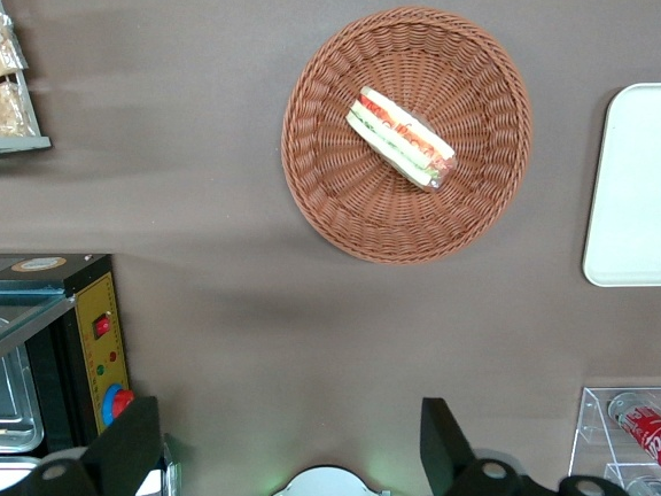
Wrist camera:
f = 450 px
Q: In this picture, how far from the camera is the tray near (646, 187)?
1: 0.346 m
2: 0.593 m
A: 2
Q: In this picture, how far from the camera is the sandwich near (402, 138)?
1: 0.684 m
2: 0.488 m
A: 2
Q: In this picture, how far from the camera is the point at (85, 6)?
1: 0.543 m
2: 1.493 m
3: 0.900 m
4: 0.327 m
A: 1
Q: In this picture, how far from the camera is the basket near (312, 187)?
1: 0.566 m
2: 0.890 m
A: 1
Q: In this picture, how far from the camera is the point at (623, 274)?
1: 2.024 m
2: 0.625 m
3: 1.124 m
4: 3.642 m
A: 2
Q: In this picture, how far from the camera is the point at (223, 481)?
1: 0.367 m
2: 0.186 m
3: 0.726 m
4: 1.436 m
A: 3
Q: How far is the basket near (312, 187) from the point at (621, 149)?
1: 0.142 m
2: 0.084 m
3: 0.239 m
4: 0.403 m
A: 4
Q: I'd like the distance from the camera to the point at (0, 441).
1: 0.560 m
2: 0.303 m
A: 1
